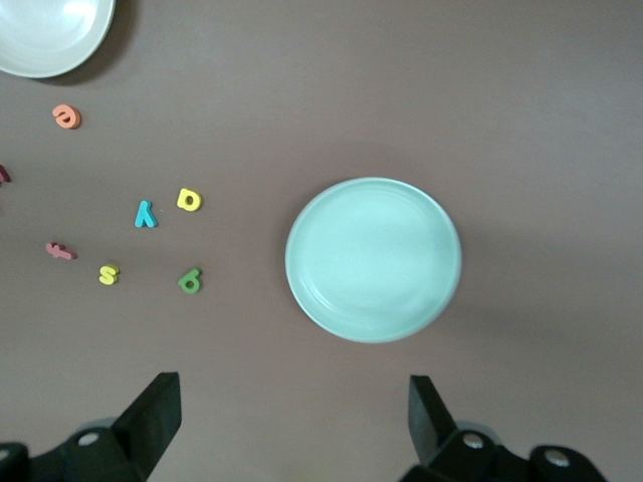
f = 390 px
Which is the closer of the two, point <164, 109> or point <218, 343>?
Point <164, 109>
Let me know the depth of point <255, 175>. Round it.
46 centimetres
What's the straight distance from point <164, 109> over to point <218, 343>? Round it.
30 centimetres
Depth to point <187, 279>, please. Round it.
49 centimetres
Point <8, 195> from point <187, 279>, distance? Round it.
25 centimetres
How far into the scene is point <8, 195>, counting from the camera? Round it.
48 centimetres
